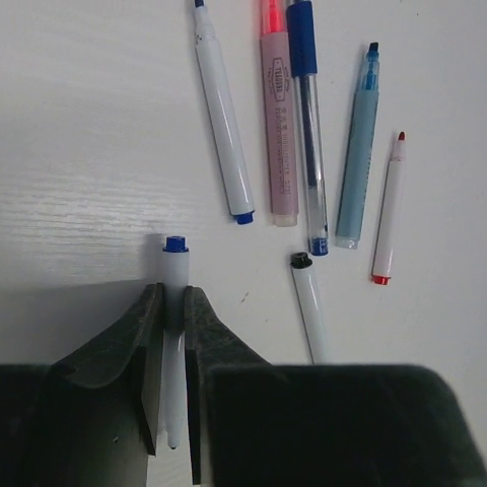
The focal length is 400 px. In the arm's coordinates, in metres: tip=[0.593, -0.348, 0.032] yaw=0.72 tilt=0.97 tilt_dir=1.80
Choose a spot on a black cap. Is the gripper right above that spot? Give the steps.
Black cap: pixel (301, 261)
Spot straight below the gripper: (175, 292)
Error right in the picture ≈ 0.069 m
Error up in the picture ≈ 0.007 m
Picture right, in the arm's axes = (cos(yaw), sin(yaw)) = (cos(0.72), sin(0.72)) = (0.752, 0.659)
Picture up, in the arm's axes = (-sin(yaw), cos(yaw)) = (-0.659, 0.752)
Move = error right × picture right + error up × picture up = 0.069 × (0.752, 0.659) + 0.007 × (-0.659, 0.752) = (0.047, 0.051) m
New position = tip + move = (0.593, -0.348) + (0.047, 0.051) = (0.640, -0.297) m
Length of the move = √(0.047² + 0.051²) = 0.069 m
Lined up (within 0.02 m)? 0.069 ≥ 0.02, so no
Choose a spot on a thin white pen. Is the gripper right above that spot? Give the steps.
Thin white pen: pixel (175, 251)
Spot straight below the gripper: (175, 292)
Error right in the picture ≈ -0.003 m
Error up in the picture ≈ 0.016 m
Picture right, in the arm's axes = (cos(yaw), sin(yaw)) = (cos(0.72), sin(0.72)) = (0.752, 0.659)
Picture up, in the arm's axes = (-sin(yaw), cos(yaw)) = (-0.659, 0.752)
Move = error right × picture right + error up × picture up = -0.003 × (0.752, 0.659) + 0.016 × (-0.659, 0.752) = (-0.013, 0.010) m
New position = tip + move = (0.593, -0.348) + (-0.013, 0.010) = (0.580, -0.338) m
Length of the move = √((-0.013)² + 0.010²) = 0.016 m
Lined up (within 0.02 m)? 0.016 < 0.02, so yes
